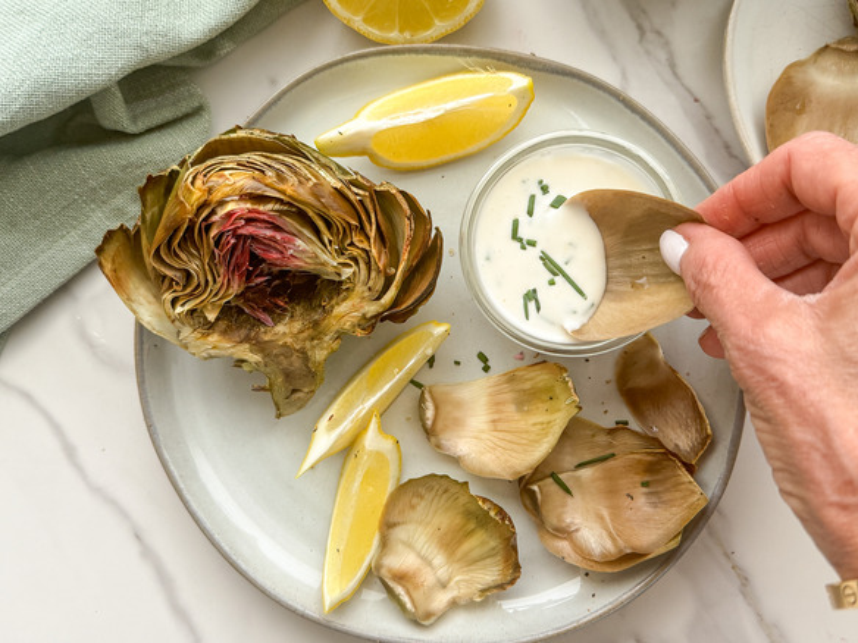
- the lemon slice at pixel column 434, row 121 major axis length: 3.1 in.
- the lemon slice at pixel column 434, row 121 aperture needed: 1.1 in.
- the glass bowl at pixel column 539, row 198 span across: 2.9 in.
